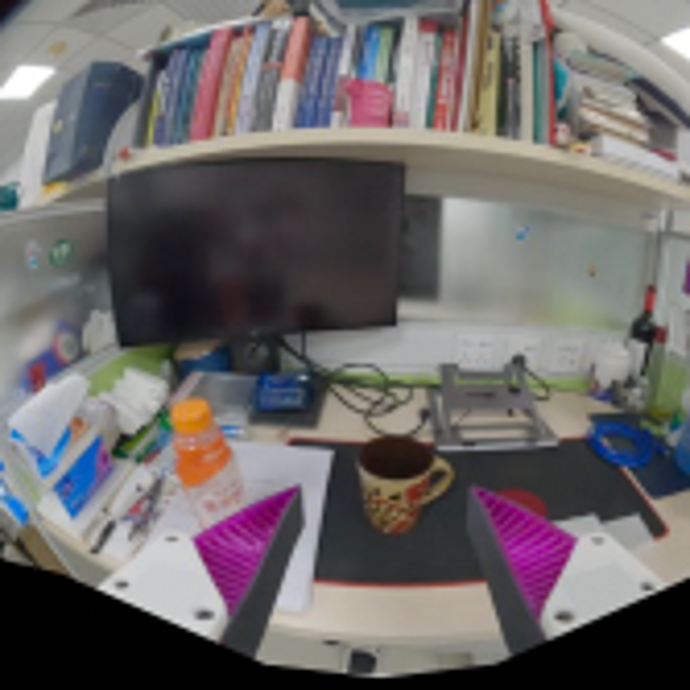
The distance between the lens and pixel column 345, row 448 is 58.7 centimeters.
In the comparison between pixel column 229, row 307 and pixel column 489, row 55, the closer to the camera is pixel column 489, row 55.
The straight-line distance between pixel column 642, row 406 and pixel column 345, row 448 is 63.4 centimeters.
From where the picture was taken, pixel column 291, row 386 is about 71.2 centimeters away.
Straight-line distance, pixel column 361, row 630 to pixel column 291, row 386: 49.5 centimeters.
The distance between the camera and pixel column 361, row 630 comes out to 27.4 centimeters.
From the viewpoint of this photo, pixel column 481, row 278 is 73.1 centimeters away.
